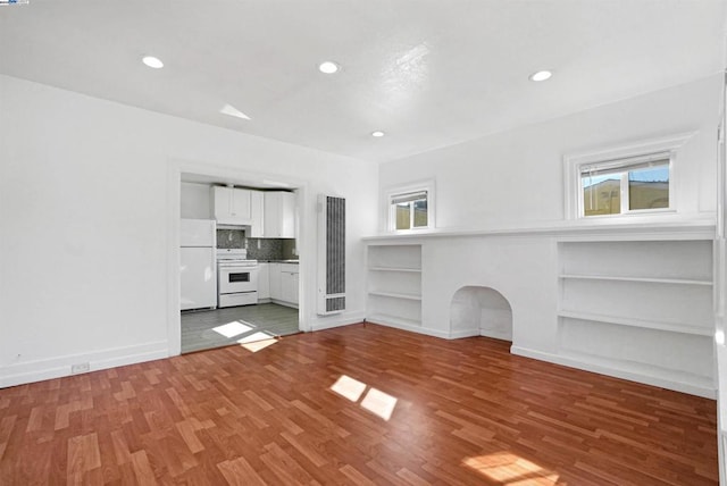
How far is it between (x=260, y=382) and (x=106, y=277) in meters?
1.85

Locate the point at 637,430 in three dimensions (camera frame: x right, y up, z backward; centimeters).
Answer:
(174, -119, -221)

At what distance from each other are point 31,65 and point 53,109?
1.47 feet

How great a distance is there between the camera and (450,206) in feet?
15.9

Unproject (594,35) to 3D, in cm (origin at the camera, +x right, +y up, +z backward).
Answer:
(156, 140, -236)

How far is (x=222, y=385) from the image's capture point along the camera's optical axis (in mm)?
2969

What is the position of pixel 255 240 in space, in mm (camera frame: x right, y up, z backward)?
(-2379, 62, -7648)

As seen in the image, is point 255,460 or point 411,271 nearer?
point 255,460

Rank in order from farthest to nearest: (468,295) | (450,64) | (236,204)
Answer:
1. (236,204)
2. (468,295)
3. (450,64)

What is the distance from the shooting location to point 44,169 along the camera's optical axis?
122 inches

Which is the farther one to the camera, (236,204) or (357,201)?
(236,204)

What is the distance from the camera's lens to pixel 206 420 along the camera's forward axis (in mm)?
2344

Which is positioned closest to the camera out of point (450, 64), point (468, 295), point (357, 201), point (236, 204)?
point (450, 64)

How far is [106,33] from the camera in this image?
2350 millimetres

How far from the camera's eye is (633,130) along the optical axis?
3301 millimetres

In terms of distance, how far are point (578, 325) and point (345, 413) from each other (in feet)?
8.60

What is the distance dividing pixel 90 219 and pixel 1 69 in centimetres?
132

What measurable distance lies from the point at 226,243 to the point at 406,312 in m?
4.08

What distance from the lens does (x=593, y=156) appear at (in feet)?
11.6

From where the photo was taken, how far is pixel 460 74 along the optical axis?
2902 mm

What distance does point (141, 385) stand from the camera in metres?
2.95

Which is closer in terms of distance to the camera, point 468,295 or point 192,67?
point 192,67

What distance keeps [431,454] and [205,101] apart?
3535mm
